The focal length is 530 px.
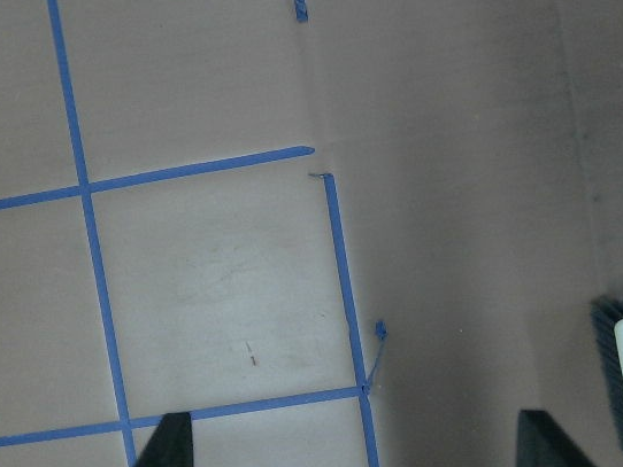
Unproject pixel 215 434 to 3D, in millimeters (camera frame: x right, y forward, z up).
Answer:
(-95, 529, -199)

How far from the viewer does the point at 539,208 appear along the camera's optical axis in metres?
0.500

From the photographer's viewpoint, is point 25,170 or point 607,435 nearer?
point 607,435

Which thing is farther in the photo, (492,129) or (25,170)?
(25,170)

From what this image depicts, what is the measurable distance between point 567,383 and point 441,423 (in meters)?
0.124

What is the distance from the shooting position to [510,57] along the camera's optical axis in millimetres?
497

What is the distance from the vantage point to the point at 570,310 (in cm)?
50.0

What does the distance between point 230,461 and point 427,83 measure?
1.363 ft

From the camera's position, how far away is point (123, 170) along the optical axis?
0.527 m

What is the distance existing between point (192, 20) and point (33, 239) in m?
0.268

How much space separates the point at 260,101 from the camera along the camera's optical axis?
0.516 m

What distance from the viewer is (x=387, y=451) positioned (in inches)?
20.36

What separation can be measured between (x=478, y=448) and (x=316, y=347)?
18.3 centimetres

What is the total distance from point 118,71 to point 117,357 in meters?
0.283

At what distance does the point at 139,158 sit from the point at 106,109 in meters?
0.059

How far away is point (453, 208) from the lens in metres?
0.505

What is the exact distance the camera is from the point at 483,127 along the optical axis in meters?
0.501

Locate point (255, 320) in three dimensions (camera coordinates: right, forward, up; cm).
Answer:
(-5.4, 52.2, -8.5)

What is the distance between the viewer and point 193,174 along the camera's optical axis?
522mm

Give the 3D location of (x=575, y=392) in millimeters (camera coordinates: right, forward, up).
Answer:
(250, 502, -152)

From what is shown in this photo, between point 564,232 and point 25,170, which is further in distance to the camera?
point 25,170
